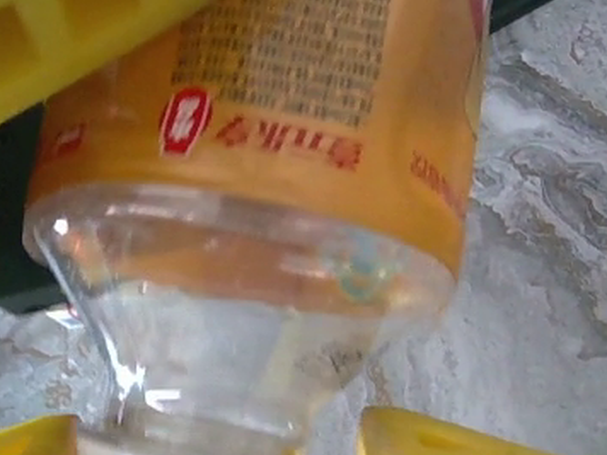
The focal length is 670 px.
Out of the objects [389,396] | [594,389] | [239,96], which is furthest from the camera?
[389,396]

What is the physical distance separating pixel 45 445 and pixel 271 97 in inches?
1.96

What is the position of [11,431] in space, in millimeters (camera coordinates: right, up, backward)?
(-37, -26, -81)

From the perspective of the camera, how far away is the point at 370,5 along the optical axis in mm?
71

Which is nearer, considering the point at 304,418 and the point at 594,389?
the point at 304,418

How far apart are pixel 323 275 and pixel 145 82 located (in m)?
0.028

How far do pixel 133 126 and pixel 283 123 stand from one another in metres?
0.016

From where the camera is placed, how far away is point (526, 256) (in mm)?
261

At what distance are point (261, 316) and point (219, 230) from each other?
11 millimetres

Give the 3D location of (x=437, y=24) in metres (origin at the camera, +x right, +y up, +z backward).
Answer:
(0.015, 0.023, -0.077)

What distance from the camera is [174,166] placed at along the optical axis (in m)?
0.068

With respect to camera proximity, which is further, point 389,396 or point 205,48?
point 389,396

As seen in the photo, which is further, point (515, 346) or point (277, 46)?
point (515, 346)

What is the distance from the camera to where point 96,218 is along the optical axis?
72 mm

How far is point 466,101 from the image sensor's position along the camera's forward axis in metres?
0.083

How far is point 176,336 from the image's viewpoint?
74 millimetres

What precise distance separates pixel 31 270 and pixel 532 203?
205 millimetres

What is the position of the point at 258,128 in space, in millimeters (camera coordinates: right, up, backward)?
(-5, 10, -69)

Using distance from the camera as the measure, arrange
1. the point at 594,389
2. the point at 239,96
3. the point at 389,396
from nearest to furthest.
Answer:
the point at 239,96
the point at 594,389
the point at 389,396

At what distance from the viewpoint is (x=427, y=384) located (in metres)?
0.253

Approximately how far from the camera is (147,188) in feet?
0.225

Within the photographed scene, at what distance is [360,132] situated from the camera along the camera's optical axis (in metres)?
0.071

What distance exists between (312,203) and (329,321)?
15mm
